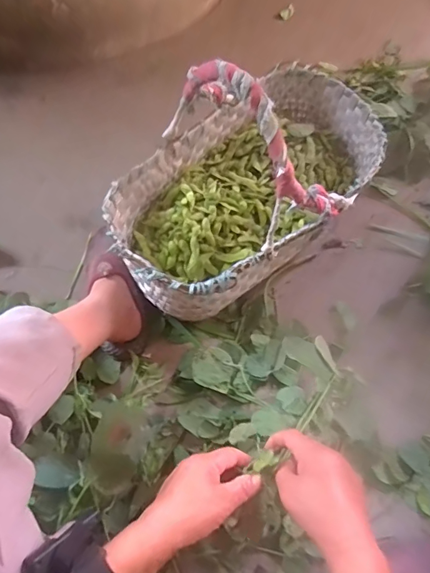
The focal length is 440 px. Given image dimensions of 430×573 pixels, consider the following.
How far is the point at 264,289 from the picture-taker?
0.770m

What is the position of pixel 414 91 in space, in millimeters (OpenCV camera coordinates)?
(453, -445, 993)

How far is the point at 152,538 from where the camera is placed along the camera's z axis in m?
0.375

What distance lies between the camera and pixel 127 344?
0.736m

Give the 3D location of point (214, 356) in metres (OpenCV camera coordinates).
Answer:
(-0.002, 0.117, 0.727)

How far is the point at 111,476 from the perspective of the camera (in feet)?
1.821

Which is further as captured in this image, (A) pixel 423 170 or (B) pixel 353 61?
(B) pixel 353 61

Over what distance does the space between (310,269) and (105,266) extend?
1.231ft

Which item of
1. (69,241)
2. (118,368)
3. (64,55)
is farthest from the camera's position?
(64,55)

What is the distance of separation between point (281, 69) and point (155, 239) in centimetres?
38.7

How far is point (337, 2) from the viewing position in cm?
116.7

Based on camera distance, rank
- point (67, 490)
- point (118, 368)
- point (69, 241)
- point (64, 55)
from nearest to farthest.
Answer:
point (67, 490) → point (118, 368) → point (69, 241) → point (64, 55)

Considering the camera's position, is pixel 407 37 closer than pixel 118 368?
No

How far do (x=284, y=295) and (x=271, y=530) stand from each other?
0.379m

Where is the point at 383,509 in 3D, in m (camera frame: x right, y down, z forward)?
(0.254, 0.337, 0.658)

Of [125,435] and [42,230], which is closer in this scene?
[125,435]

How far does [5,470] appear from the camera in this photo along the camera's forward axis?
384 millimetres

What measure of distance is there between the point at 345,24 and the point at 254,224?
732mm

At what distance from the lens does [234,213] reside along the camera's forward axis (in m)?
0.735

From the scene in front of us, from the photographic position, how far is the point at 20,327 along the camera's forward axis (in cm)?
50.2

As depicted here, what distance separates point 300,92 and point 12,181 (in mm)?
614

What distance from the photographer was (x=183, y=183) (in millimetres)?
737

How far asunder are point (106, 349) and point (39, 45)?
0.757m
